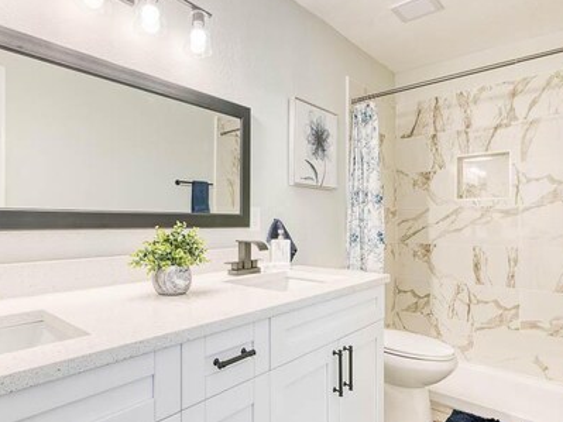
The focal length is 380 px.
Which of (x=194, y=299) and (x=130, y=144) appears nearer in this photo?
(x=194, y=299)

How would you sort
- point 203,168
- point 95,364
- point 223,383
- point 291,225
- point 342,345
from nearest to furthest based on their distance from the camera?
1. point 95,364
2. point 223,383
3. point 342,345
4. point 203,168
5. point 291,225

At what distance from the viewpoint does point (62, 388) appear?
25.1 inches

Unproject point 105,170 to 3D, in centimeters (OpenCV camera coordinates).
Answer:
(-66, -15, 137)

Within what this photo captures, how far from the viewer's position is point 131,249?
1.44 m

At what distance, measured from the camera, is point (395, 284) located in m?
3.40

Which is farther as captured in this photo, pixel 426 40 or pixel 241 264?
pixel 426 40

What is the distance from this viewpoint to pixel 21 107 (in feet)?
3.78

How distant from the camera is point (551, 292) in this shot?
278 cm

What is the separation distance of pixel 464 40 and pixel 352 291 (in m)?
2.32

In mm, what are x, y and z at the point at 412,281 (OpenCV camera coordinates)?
(1079, 600, 3336)

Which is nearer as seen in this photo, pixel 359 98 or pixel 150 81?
pixel 150 81

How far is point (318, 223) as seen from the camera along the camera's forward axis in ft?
8.17

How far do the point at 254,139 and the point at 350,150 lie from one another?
0.89 m

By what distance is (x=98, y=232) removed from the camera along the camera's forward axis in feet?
4.41

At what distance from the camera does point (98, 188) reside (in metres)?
1.35

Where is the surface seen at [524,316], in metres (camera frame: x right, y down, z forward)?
(1.68, 0.75, 2.86)

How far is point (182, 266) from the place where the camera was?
4.02ft

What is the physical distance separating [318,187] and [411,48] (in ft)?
4.70

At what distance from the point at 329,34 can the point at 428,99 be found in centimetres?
113

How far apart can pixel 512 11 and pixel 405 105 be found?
984mm

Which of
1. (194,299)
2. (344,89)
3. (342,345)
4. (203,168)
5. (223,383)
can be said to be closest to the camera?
(223,383)

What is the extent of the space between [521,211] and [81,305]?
115 inches
